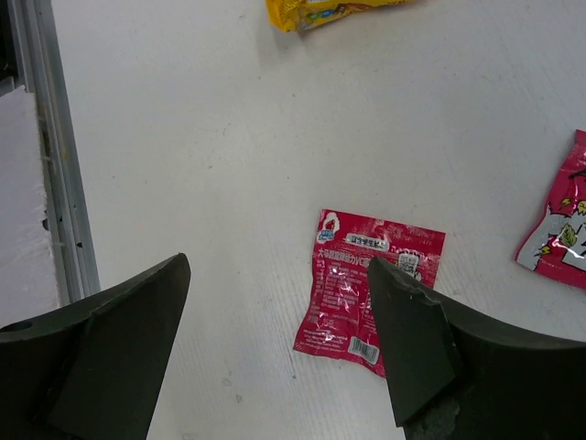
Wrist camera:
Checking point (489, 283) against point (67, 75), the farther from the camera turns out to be point (67, 75).
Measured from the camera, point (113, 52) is 36.6 centimeters away.
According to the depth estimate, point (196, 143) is 32.1 centimeters from the camera.
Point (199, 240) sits 30.5 centimeters from the camera.
